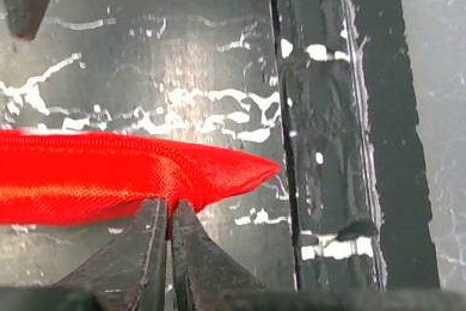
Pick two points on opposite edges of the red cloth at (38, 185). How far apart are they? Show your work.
Real size ≈ 3.2 cm
Edges: (38, 222), (40, 135)
Apparent size = √((40 − 38)² + (222 − 135)²) = 87 px
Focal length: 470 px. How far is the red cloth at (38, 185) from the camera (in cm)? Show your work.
Distance from the camera = focal length × real size / apparent size = 470 × 3.2 / 87 = 17.3 cm
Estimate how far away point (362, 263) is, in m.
0.367
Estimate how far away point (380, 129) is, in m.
0.388
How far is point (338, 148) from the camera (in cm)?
38.0
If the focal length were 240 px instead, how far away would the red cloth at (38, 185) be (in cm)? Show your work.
Distance from the camera = focal length × real size / apparent size = 240 × 3.2 / 87 = 8.8 cm
